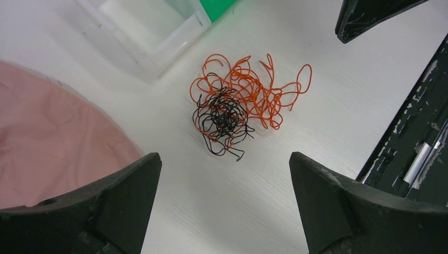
approach-axis distance from the gripper tips to the pink cloth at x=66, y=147: 10.2 centimeters
the pink cloth left-right relation to gripper: Left
